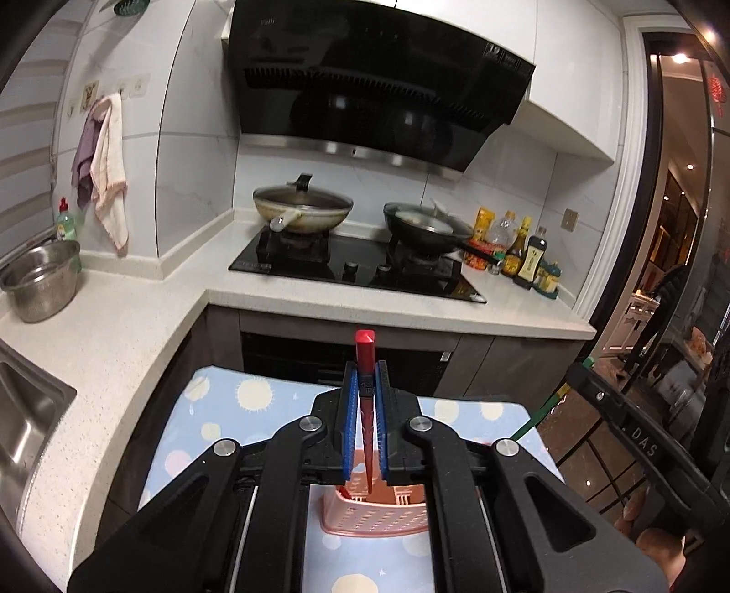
Along the viewing direction, how far away is the black hob near <356, 274>?
A. 42 cm B. 81 cm C. 306 cm D. 157 cm
-> B
Along the viewing direction, how far away is the pink perforated basket near <379, 518>?
A. 11 cm B. 46 cm C. 22 cm
-> C
Along the viewing direction, how far away is the blue dotted cloth near <219, 411>?
A. 38 cm B. 10 cm C. 19 cm
-> A
Along the viewing direction, how far away is the surface at <291, 175>?
A. 49 cm B. 23 cm C. 103 cm
-> C
Along the viewing direction, how far away is the white L-shaped counter near <137, 310>?
A. 14 cm B. 80 cm C. 25 cm D. 45 cm
-> D
Along the viewing direction, how far away is the surface at <377, 98>?
A. 52 cm B. 112 cm C. 76 cm
-> C
